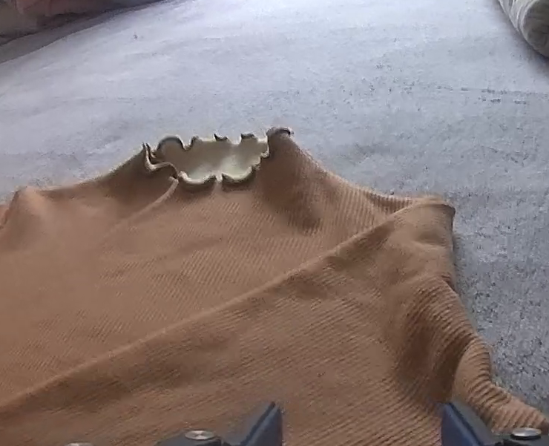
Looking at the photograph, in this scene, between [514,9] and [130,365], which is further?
[514,9]

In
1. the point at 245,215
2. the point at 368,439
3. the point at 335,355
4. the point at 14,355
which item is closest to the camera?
the point at 368,439

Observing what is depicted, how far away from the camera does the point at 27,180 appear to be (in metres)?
0.39

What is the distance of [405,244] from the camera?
235 millimetres

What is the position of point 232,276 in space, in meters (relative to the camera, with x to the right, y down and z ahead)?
(-0.019, 0.024, 0.246)

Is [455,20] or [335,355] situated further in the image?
[455,20]

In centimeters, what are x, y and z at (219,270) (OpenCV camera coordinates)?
(-2.5, 2.1, 25.2)

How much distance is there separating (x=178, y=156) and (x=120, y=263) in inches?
3.99

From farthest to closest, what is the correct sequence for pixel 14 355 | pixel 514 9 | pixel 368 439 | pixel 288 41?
pixel 288 41
pixel 514 9
pixel 14 355
pixel 368 439

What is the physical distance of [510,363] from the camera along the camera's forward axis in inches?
7.20

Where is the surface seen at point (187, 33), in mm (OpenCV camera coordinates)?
(-132, -274, 761)

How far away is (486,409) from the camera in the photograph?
0.481 ft

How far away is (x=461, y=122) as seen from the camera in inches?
14.53

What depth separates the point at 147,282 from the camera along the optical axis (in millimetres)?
252

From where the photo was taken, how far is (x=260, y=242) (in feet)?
0.87

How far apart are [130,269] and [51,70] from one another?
56.3 cm

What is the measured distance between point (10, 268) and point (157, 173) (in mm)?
107

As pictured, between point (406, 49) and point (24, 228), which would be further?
point (406, 49)

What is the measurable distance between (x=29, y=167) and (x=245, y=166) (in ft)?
0.66

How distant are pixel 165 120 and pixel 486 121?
25.6 centimetres

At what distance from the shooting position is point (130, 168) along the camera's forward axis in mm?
342

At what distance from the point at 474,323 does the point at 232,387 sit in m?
0.10

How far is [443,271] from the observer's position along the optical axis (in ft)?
0.70
